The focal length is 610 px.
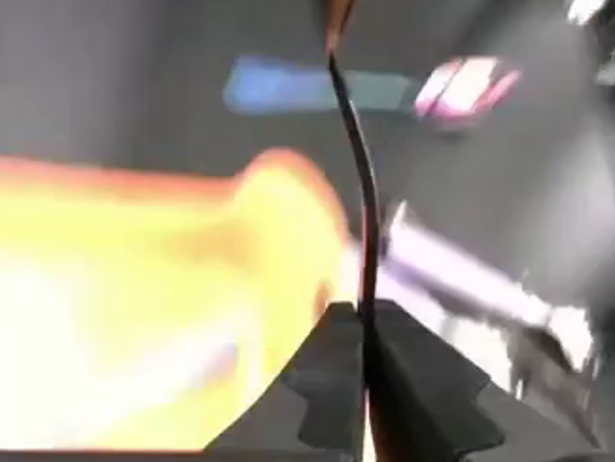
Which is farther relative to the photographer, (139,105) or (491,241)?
(491,241)

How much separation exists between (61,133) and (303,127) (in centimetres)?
13.9

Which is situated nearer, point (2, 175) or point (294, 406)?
point (294, 406)

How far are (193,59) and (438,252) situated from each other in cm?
18.2

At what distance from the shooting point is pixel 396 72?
42.8cm

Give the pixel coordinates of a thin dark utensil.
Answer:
(356, 141)

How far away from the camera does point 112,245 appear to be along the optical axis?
0.927ft

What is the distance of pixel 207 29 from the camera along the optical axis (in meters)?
0.37

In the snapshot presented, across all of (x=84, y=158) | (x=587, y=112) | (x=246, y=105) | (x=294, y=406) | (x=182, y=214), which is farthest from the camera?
(x=587, y=112)

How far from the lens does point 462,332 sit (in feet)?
1.14

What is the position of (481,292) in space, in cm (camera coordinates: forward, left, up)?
(35.7, -10.1, -3.5)

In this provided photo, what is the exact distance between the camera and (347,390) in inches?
2.80

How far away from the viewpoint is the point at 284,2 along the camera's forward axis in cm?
41.3

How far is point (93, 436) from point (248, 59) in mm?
235

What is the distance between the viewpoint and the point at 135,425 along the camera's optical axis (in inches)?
10.10

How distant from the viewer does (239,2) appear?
396mm

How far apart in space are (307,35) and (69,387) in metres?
0.27

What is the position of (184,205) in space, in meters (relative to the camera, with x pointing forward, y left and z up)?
(0.276, 0.055, 0.012)
